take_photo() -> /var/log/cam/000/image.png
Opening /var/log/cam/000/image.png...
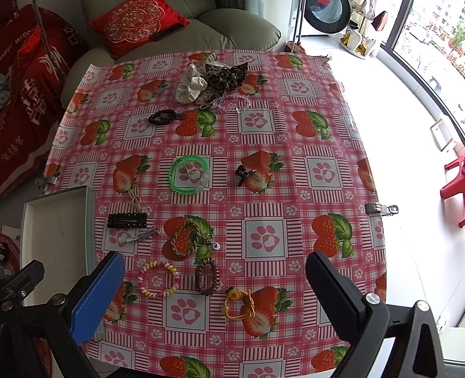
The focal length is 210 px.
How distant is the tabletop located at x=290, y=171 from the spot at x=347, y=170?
approximately 5.2 in
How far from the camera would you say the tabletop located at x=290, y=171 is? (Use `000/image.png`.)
approximately 15.5 in
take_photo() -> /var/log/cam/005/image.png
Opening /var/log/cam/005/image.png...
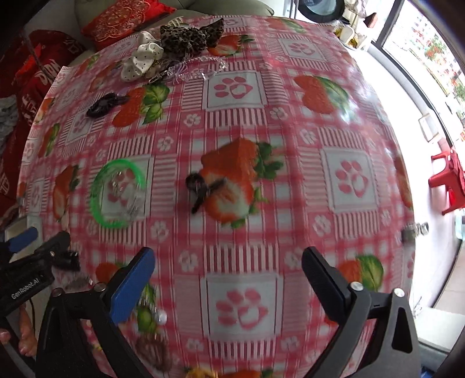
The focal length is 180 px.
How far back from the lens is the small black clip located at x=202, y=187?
approximately 6.1 in
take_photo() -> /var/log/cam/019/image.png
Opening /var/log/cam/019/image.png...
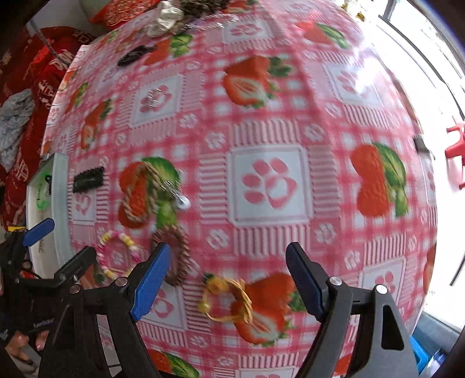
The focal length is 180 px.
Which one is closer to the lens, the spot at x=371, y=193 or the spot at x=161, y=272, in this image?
the spot at x=161, y=272
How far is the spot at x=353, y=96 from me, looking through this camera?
approximately 5.7 in
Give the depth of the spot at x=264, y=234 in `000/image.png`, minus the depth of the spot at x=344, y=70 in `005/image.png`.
5.9 in
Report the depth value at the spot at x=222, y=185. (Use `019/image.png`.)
approximately 6.4 in
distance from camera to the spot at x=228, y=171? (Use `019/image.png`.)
approximately 6.4 in
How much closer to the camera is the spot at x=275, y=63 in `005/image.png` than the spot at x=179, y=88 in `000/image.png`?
9.8 in
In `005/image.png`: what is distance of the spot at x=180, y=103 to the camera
approximately 7.6 in
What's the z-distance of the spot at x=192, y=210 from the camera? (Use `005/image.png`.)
approximately 6.3 in
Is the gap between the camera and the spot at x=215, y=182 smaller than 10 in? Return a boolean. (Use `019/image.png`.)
true
